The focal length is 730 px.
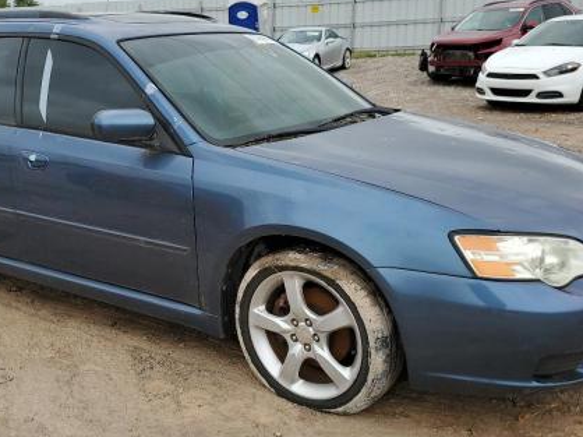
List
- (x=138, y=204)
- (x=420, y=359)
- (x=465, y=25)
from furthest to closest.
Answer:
(x=465, y=25)
(x=138, y=204)
(x=420, y=359)

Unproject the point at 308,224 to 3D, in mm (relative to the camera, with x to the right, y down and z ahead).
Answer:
(67, 22, 2868)

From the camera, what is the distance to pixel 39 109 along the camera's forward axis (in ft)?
12.2

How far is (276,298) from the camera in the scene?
317cm

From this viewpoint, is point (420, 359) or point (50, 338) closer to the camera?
point (420, 359)

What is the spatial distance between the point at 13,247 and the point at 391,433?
227 cm

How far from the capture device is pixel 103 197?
340 centimetres

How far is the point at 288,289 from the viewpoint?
303 cm

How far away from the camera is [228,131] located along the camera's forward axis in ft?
10.9

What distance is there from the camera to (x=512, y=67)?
11.5 meters

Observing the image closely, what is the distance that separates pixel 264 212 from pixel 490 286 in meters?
0.93

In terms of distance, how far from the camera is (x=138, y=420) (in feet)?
9.99

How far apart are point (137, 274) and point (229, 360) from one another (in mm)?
629

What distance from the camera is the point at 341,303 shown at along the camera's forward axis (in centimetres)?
290

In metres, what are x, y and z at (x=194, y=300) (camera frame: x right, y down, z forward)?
(-0.44, 0.38, 3.31)

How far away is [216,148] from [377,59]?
66.4ft

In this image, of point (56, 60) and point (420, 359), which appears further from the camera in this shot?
point (56, 60)

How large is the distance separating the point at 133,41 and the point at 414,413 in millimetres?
2222

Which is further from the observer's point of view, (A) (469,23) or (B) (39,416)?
(A) (469,23)

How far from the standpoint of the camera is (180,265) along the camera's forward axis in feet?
10.8

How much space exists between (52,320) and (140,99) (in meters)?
1.48

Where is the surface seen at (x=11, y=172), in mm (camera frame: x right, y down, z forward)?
(-1461, -241, 3738)

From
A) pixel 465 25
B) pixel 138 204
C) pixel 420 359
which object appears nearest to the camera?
pixel 420 359
